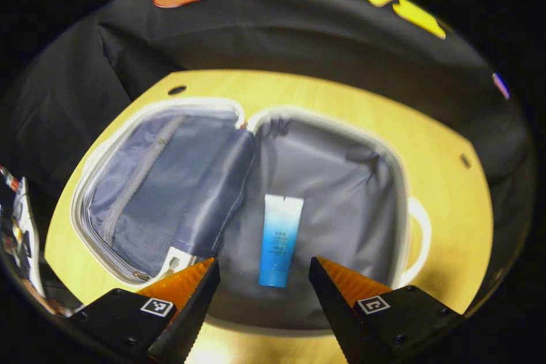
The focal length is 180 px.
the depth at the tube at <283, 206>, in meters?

about 0.221 m

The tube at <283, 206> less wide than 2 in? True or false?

true

